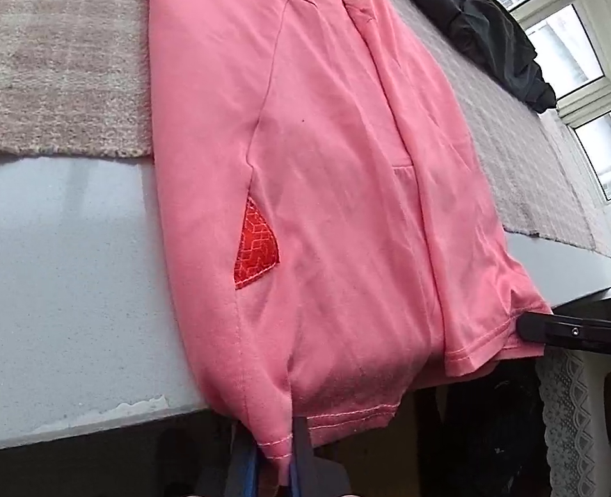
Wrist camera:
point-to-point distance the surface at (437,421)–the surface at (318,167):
83 cm
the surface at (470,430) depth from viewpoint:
82 cm
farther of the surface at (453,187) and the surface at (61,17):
the surface at (453,187)
